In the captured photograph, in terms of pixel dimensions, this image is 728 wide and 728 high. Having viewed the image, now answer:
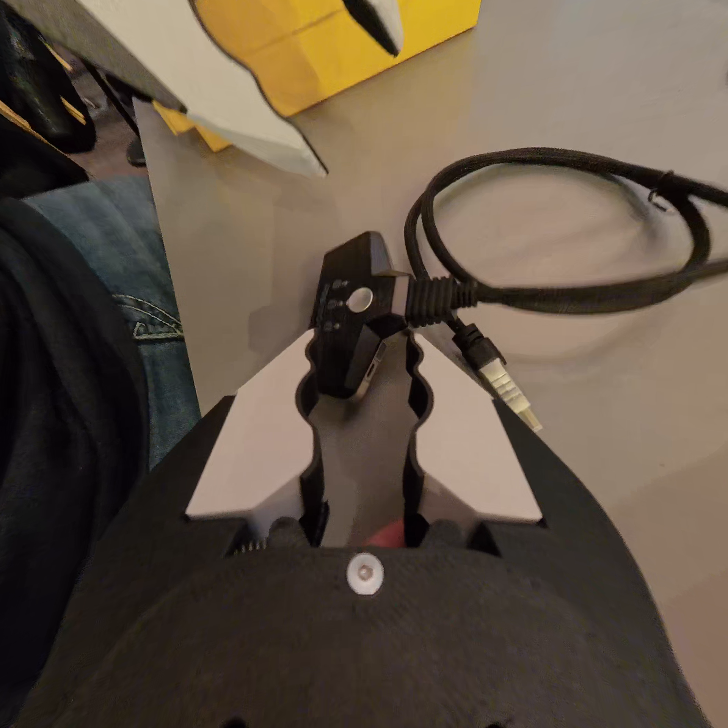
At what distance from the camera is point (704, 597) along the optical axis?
0.119 metres

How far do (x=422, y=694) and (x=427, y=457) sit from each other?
0.135 ft

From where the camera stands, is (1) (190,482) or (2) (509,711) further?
(1) (190,482)

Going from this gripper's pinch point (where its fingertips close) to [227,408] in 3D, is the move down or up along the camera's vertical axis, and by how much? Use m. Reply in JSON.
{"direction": "down", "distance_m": 0.028}

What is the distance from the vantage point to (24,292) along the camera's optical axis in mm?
199

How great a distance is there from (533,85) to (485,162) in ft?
0.338

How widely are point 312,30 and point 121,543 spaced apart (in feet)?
1.100

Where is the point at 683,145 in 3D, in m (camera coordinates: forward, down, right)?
(0.196, -0.140, 0.204)

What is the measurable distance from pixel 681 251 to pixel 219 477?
249 millimetres

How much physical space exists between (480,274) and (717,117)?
191 millimetres

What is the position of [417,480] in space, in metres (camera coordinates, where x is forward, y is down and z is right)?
(0.071, 0.027, 0.012)

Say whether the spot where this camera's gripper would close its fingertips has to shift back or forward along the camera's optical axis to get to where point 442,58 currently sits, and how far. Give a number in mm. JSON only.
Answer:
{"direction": "forward", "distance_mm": 120}

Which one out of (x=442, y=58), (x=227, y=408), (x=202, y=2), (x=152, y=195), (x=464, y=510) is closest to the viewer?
(x=464, y=510)

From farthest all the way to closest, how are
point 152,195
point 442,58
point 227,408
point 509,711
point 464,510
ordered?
point 152,195
point 442,58
point 227,408
point 464,510
point 509,711

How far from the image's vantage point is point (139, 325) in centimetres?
23.1

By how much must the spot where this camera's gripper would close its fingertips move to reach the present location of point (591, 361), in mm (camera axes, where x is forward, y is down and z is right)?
(5, 14, 117)

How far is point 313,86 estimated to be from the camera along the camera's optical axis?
264 mm

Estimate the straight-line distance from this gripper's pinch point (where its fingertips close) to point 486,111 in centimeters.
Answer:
22.3

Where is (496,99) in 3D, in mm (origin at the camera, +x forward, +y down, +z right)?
(241, -209, 105)

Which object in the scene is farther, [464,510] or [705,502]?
[705,502]

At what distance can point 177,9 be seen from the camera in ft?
0.306

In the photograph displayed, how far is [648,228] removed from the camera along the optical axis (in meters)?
0.179

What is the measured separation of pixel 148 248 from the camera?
0.268 meters

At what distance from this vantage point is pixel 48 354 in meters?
0.183

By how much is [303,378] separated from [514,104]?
281 mm

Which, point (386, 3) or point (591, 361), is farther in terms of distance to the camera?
point (591, 361)

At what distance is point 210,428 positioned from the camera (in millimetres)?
81
